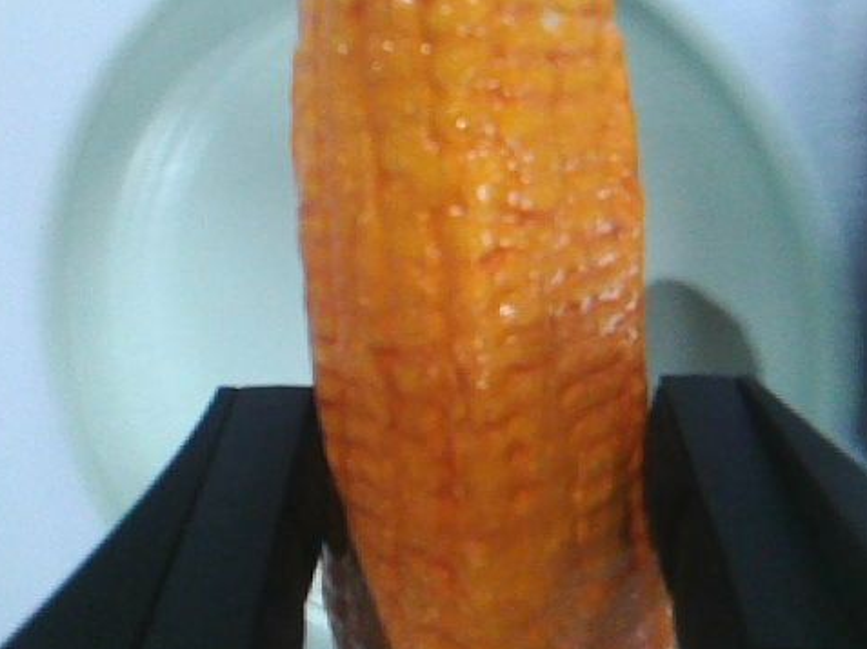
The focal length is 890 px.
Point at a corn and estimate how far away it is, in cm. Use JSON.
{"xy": [464, 133], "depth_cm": 9.2}
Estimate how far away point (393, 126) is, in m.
0.09
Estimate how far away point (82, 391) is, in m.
0.24
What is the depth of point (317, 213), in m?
0.10
